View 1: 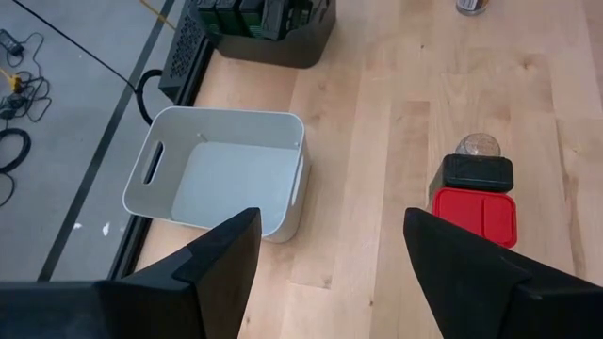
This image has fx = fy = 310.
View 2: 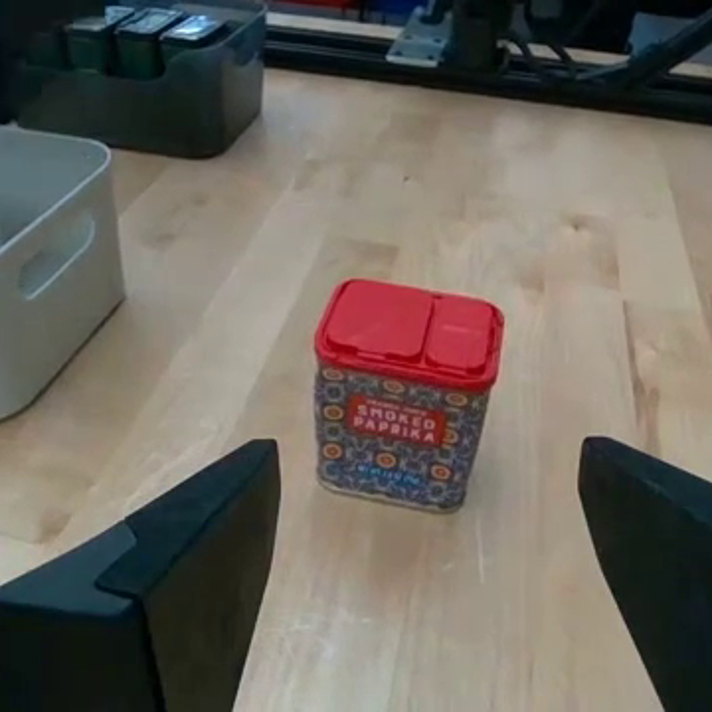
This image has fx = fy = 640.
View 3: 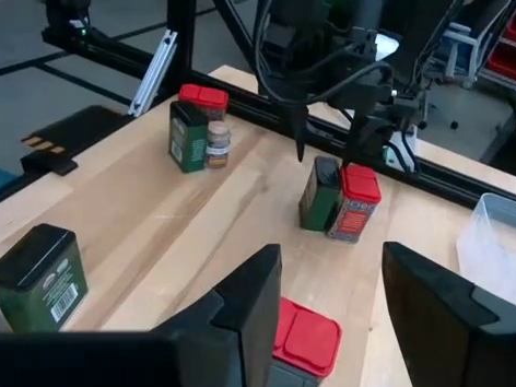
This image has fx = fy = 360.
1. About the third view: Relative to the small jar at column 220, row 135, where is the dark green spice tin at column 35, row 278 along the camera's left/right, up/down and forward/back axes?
Left by 8.2 centimeters / down by 14.2 centimeters / back by 23.3 centimeters
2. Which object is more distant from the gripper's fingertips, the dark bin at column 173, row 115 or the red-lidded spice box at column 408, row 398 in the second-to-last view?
The dark bin
